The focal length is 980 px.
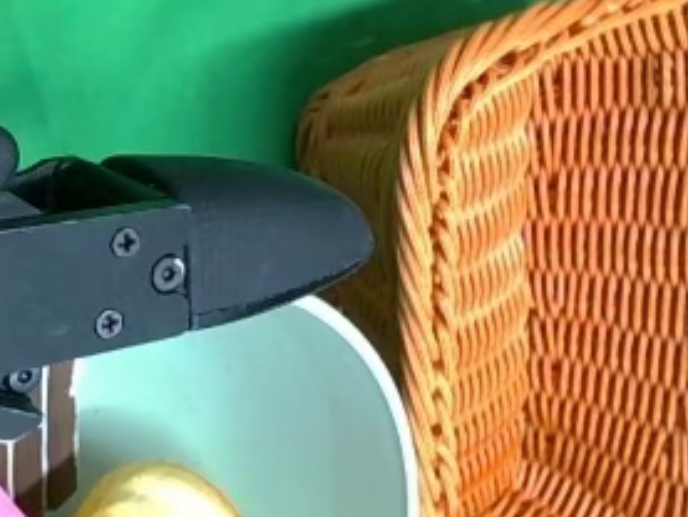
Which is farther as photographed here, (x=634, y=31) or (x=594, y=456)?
(x=594, y=456)

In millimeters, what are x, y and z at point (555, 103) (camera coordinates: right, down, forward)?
(87, -66, 420)

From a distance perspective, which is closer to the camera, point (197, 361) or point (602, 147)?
point (197, 361)

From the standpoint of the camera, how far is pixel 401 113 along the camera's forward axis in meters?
0.272

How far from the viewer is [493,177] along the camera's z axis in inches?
16.28

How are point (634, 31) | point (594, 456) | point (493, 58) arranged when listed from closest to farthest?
1. point (493, 58)
2. point (634, 31)
3. point (594, 456)

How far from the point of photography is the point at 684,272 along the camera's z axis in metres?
0.421

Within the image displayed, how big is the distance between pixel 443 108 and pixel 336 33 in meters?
0.097

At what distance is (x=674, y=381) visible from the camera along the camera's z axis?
0.443 metres

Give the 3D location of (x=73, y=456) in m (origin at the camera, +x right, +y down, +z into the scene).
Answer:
(-0.076, 0.056, 0.276)

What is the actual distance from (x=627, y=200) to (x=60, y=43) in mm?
253

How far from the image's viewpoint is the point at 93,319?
0.123 metres

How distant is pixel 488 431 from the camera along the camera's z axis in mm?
460

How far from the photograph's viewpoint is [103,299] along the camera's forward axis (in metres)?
0.123

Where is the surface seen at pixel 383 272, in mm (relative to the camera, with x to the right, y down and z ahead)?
(11, 3, 287)

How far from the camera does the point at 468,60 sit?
255 mm

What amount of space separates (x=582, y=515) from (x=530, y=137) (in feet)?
0.580

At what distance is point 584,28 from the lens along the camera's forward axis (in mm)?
287

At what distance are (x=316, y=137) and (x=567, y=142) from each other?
14.1cm

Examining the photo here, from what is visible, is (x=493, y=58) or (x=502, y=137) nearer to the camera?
(x=493, y=58)

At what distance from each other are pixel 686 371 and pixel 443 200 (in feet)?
0.718

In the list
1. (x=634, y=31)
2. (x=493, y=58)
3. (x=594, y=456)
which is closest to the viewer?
(x=493, y=58)

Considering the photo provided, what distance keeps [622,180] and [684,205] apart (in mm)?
25
